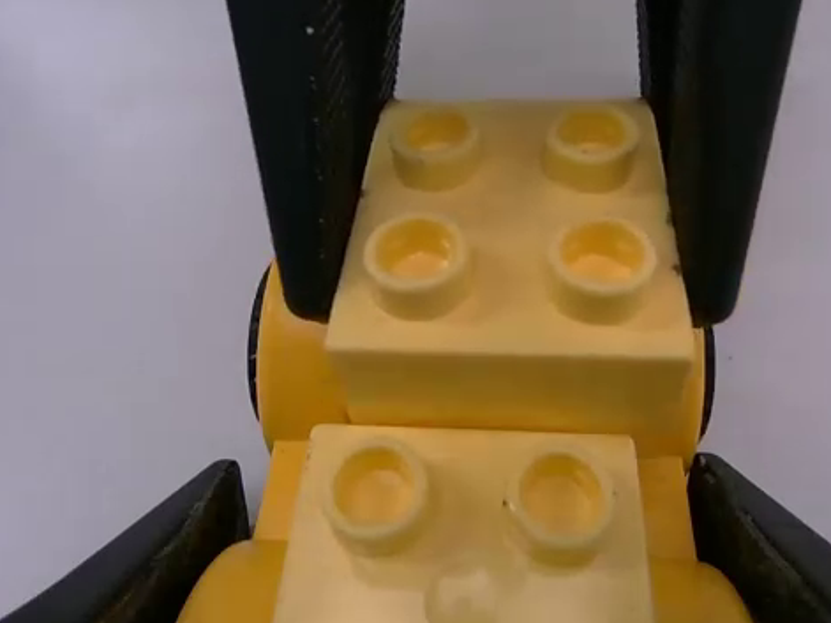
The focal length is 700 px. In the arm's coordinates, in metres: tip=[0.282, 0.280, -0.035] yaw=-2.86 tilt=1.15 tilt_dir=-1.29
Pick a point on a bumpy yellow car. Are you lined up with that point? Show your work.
Bumpy yellow car: pixel (514, 392)
Spot straight below the gripper: (467, 498)
Offset right in the image ≈ 0.005 m
Offset up in the image ≈ -0.003 m
Image right, in the arm's axes = (cos(yaw), sin(yaw)) = (cos(-2.86), sin(-2.86)) = (-0.961, -0.278)
Image up, in the arm's axes = (-sin(yaw), cos(yaw)) = (0.278, -0.961)
Move = offset right × image right + offset up × image up = 0.005 × (-0.961, -0.278) + (-0.003) × (0.278, -0.961) = (-0.006, 0.001) m
Goal = tip + move = (0.282, 0.280) + (-0.006, 0.001) = (0.276, 0.281) m
Length of the move = √((-0.006)² + 0.001²) = 0.006 m
Lined up (within 0.02 m)? 0.006 < 0.02, so yes
